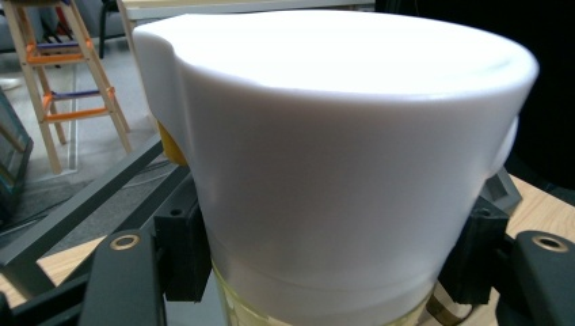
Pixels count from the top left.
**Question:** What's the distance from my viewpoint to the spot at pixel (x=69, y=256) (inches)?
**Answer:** around 15.5in

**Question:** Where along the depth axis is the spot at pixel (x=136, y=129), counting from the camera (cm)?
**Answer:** around 201.8cm

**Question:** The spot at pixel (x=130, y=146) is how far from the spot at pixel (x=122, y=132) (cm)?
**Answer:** around 12.5cm

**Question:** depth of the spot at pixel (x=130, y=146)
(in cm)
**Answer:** around 185.0cm

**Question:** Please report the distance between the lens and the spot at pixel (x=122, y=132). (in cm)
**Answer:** around 189.1cm

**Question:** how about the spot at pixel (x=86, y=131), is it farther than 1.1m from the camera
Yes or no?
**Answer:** yes

